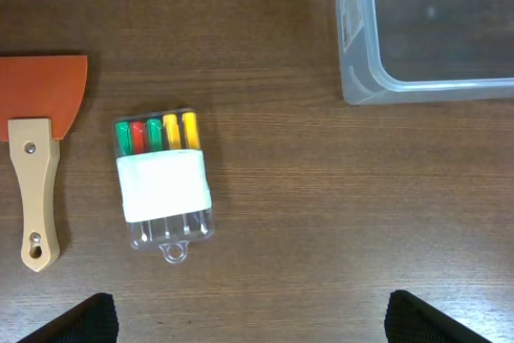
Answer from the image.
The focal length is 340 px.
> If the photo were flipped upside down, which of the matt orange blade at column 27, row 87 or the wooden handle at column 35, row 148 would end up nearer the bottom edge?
the matt orange blade
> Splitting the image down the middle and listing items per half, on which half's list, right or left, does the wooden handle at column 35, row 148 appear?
left
